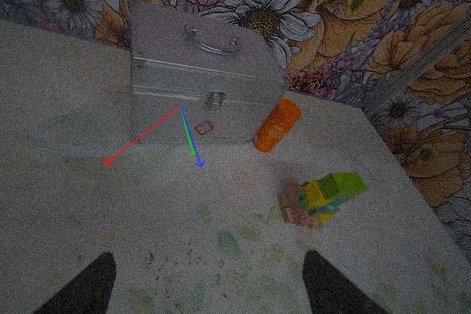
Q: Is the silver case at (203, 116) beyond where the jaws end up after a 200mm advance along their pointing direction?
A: yes
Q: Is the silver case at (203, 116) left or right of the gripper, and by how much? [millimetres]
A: 8mm to the left
